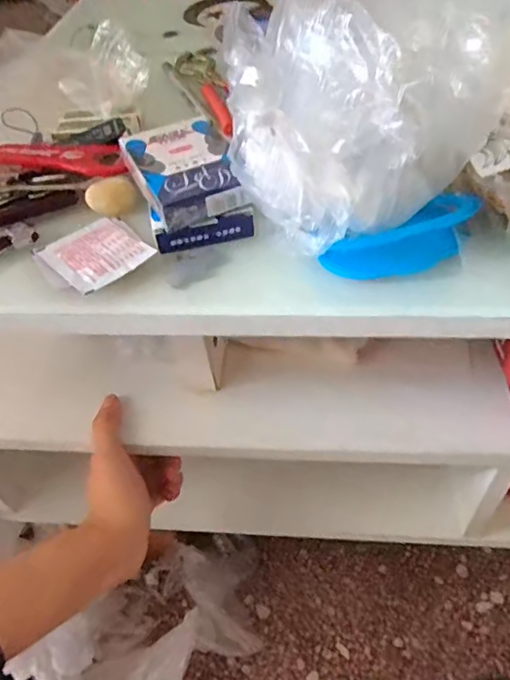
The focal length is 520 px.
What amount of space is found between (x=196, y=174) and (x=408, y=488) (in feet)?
1.180

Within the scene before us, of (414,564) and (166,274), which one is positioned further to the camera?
(414,564)

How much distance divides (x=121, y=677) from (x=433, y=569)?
38.3 centimetres

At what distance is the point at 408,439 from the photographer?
41.6cm

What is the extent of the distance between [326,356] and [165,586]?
1.377 feet

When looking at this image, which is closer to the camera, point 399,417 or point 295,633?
point 399,417

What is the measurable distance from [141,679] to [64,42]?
26.37 inches

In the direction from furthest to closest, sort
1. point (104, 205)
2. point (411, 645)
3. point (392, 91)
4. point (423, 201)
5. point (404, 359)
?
point (411, 645), point (404, 359), point (104, 205), point (423, 201), point (392, 91)

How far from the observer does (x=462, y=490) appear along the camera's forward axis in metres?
0.474

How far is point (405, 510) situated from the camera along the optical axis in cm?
49.7

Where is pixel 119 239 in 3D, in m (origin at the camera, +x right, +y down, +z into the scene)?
(-0.083, -0.061, 0.318)

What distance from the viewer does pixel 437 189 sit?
27.3 cm

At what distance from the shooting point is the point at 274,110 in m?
0.223

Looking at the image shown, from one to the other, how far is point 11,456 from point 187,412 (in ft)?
0.705

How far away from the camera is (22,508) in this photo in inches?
20.89

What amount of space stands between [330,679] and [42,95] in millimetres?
681

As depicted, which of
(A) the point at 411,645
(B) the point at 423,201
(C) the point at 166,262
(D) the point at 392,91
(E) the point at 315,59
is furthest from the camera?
(A) the point at 411,645

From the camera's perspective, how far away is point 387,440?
1.382ft

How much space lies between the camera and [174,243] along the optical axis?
306 mm

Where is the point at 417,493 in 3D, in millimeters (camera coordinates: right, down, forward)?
(154, 145, 496)

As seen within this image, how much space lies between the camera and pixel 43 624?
322 millimetres

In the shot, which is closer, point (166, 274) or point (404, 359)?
point (166, 274)

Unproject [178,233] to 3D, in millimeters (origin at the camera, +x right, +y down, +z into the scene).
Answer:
(-45, -62, 305)
